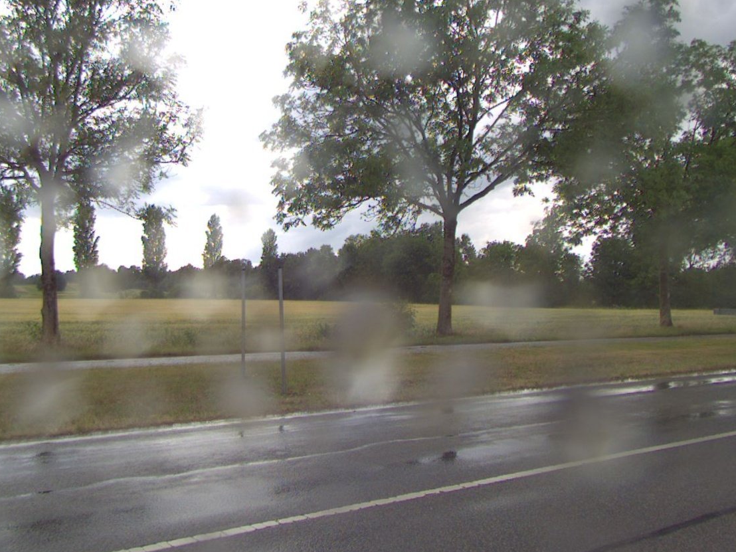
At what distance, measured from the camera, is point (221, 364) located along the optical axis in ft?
41.1

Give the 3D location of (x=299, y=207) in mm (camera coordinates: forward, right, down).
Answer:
(20294, -2142, -2057)

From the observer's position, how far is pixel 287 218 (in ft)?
65.6

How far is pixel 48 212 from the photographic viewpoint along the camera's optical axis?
15.7m

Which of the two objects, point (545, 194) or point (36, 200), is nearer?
point (36, 200)

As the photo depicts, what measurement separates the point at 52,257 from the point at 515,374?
38.2ft

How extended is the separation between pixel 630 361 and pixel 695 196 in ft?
47.0

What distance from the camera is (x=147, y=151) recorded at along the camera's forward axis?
16.4 metres

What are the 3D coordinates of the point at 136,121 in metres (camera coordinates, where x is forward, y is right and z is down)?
(13.32, -4.91, -3.16)

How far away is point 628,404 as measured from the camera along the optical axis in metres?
9.06

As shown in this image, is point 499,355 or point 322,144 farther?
point 322,144

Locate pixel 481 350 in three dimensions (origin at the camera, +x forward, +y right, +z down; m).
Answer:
(16.77, 2.72, 1.77)

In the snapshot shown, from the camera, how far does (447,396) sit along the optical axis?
9834mm

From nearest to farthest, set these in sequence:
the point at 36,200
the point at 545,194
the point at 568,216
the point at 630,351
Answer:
1. the point at 36,200
2. the point at 630,351
3. the point at 568,216
4. the point at 545,194

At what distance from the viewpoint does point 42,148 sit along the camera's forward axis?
51.3ft

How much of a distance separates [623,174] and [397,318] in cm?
837

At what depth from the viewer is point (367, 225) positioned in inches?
1062

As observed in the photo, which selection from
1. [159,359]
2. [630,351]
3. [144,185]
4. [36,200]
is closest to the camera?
[159,359]

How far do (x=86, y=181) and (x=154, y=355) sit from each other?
4270mm

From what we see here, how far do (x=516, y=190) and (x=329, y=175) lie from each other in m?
5.35

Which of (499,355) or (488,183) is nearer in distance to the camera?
(499,355)

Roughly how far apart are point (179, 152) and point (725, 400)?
14.4 metres

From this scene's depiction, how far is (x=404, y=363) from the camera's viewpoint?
1409 centimetres
